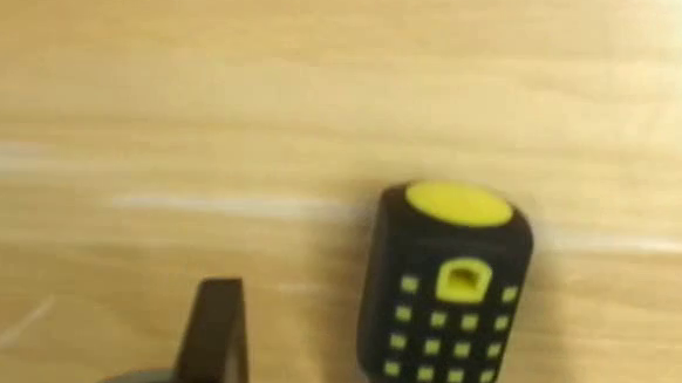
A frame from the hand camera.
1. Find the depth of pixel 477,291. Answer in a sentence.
The distance from the camera to pixel 477,291 is 17.8 cm.
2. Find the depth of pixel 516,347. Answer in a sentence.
The distance from the camera to pixel 516,347 is 21.4 cm.
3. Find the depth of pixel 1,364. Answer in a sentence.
The distance from the camera to pixel 1,364 is 21.4 cm.
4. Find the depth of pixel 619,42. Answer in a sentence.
The distance from the camera to pixel 619,42 is 18.9 cm.
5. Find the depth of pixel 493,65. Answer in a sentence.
The distance from the camera to pixel 493,65 is 19.0 cm.
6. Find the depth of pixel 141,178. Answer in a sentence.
The distance from the camera to pixel 141,178 is 19.9 cm.
